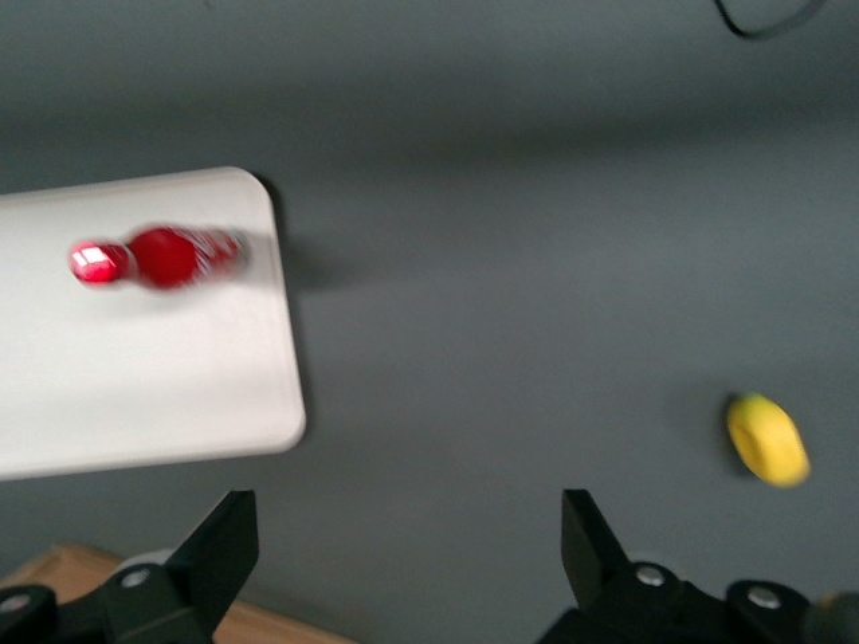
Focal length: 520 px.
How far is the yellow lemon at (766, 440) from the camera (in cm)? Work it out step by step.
Physical size ≈ 6.1 cm
Opposite edges: (735, 456), (797, 425)
Size in the image = √((797 − 735)² + (456 − 425)²) = 69 px
Distance from the camera = focal length × physical size / size in the image = 520 × 6.1 / 69 = 46.0 cm
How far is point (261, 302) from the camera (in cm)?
48.9
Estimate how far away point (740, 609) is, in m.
0.09
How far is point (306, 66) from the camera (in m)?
0.46
